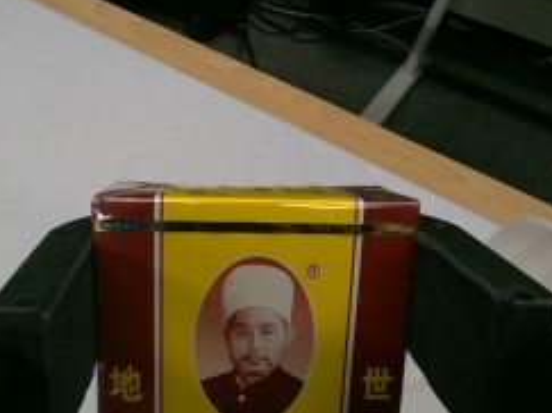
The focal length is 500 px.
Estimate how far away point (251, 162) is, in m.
0.363
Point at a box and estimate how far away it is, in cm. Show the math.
Pixel: (253, 275)
Edge pixels: (98, 334), (405, 334)
Apparent size = 405 - 98 = 307 px
Actual size ≈ 5.6 cm
Distance from the camera = focal length · actual size / apparent size = 500 · 5.6 / 307 = 9.1 cm
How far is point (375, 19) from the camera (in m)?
1.768
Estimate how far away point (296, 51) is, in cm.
166.4
